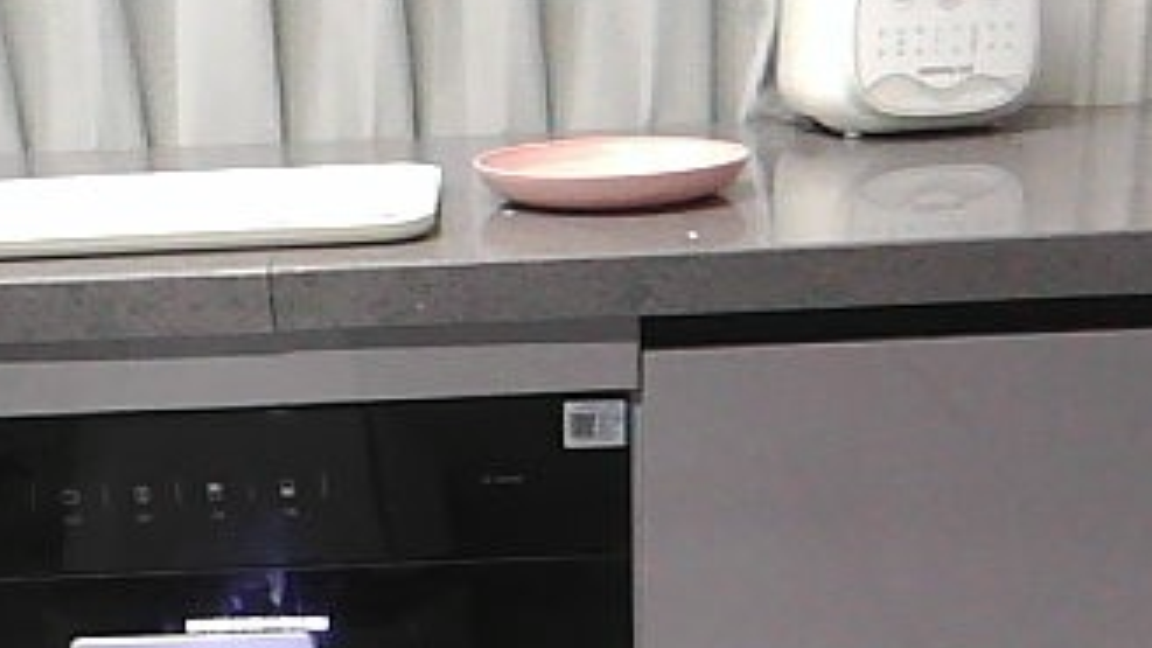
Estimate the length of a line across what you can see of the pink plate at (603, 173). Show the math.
Physical span ≈ 18.7 cm
Edges: (481, 173), (737, 173)
Span in the image = 737 - 481 = 256 px
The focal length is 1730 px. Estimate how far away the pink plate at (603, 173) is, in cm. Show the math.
Depth = focal length · physical span / span in the image = 1730 · 18.7 / 256 = 126.4 cm
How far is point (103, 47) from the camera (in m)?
1.628
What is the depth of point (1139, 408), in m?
1.080
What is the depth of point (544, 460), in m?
1.109
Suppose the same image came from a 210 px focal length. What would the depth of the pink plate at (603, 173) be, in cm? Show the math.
Depth = focal length · physical span / span in the image = 210 · 18.7 / 256 = 15.3 cm
